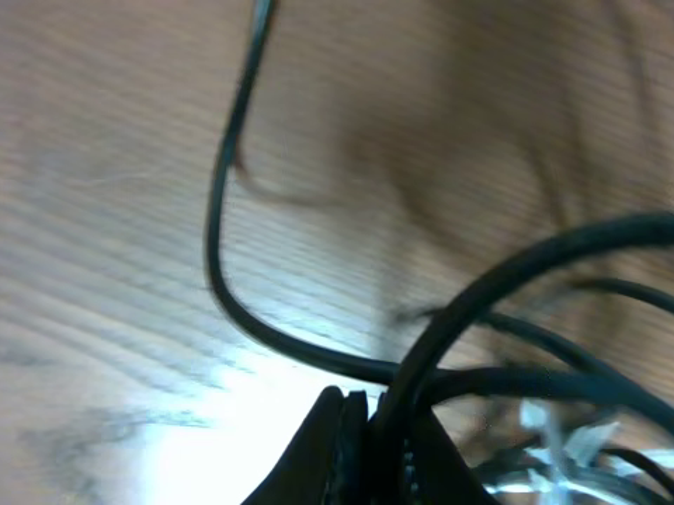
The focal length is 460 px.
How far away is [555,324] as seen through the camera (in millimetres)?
171

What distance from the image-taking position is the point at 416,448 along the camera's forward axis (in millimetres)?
66

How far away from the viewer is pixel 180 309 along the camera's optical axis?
0.563ft

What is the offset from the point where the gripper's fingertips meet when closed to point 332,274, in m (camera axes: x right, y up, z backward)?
(-0.008, 0.026, -0.074)

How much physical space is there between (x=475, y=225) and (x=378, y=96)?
0.058 m

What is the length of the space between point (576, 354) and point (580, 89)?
0.332ft

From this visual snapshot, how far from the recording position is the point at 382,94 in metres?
0.159

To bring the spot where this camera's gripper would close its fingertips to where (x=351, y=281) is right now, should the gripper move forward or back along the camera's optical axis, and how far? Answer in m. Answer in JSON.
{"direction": "forward", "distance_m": 0.075}

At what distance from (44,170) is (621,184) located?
20.8 centimetres

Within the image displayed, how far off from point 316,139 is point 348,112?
15 millimetres

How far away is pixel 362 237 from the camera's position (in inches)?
6.58

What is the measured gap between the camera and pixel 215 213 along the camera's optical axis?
0.166 meters

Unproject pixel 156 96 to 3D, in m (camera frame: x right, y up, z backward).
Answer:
(-0.061, 0.053, -0.160)

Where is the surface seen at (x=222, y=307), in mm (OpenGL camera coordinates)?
(-42, -20, -171)

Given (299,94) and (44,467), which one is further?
(44,467)

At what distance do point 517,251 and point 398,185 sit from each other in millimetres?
52

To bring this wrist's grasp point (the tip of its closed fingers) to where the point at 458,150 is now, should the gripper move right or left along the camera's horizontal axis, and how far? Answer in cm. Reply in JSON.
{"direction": "right", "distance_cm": 3.7}

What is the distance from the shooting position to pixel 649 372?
6.88 inches

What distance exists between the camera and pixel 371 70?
6.22 inches

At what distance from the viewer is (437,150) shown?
0.532 ft

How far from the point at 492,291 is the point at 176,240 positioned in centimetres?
11.7

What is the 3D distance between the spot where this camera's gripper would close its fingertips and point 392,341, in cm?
8.0

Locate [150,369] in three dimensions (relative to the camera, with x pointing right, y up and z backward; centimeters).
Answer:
(-6.9, -4.4, -17.5)
